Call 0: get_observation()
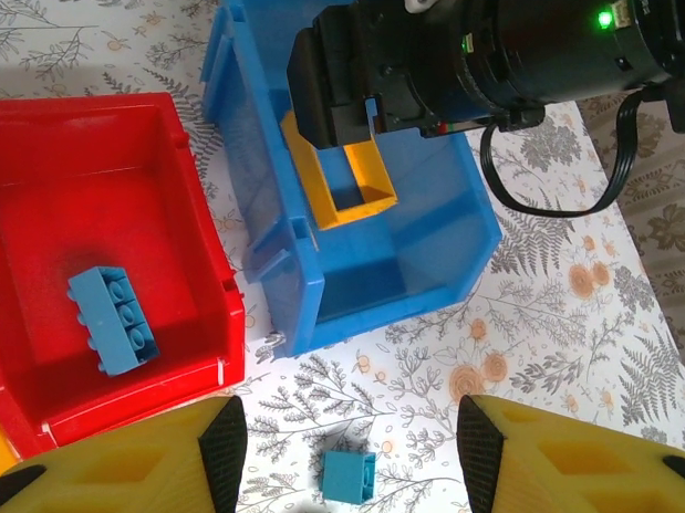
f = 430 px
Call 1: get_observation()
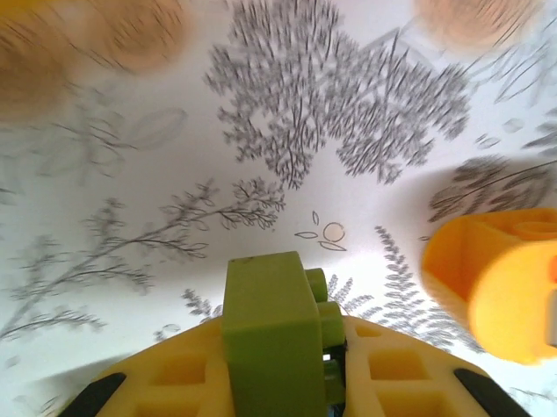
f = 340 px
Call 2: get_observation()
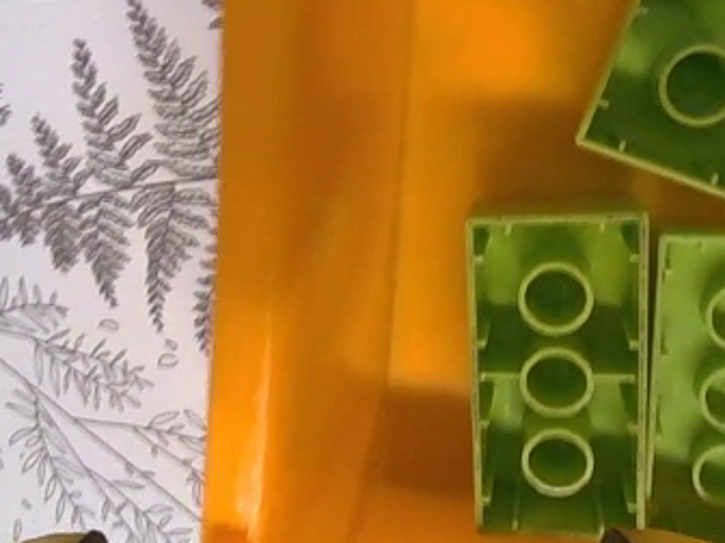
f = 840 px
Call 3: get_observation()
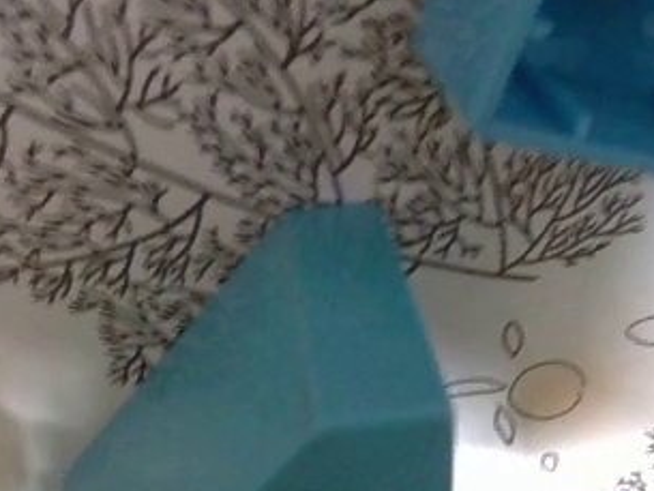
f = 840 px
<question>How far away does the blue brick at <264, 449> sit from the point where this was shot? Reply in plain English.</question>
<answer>Roughly 0.065 m from the viewpoint.</answer>
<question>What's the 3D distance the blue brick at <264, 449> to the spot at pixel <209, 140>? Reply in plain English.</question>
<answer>Just about 0.030 m.</answer>
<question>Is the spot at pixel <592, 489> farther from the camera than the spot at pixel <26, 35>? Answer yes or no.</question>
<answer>Yes</answer>
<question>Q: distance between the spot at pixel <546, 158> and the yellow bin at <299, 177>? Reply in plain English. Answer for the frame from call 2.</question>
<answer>About 0.078 m.</answer>
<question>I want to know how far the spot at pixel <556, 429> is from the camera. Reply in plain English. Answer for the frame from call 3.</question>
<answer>Depth: 0.104 m.</answer>
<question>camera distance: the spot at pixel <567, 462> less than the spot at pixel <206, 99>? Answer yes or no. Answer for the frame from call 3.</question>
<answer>No</answer>
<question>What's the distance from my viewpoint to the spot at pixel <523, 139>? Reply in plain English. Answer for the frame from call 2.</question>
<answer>It's about 0.169 m away.</answer>
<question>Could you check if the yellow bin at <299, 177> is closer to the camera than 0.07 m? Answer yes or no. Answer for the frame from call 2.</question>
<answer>No</answer>
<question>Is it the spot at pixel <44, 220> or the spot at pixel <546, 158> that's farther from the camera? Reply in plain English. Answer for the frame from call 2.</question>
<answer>That's the spot at pixel <44, 220>.</answer>
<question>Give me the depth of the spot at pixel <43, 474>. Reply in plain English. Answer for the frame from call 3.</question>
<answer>Its depth is about 0.098 m.</answer>
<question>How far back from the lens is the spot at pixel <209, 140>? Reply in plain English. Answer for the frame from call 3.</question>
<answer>Close to 0.079 m.</answer>
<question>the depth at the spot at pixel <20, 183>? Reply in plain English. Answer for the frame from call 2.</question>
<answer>The spot at pixel <20, 183> sits about 0.199 m away.</answer>
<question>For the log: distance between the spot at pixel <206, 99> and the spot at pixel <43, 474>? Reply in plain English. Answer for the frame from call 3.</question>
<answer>Somewhere around 0.051 m.</answer>
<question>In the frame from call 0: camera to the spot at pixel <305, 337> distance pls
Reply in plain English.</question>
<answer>Approximately 0.263 m.</answer>
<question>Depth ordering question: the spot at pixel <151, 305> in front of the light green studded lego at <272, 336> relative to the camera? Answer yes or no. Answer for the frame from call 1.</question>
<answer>No</answer>
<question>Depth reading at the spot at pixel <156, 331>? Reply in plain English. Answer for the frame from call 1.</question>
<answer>Depth: 0.124 m.</answer>
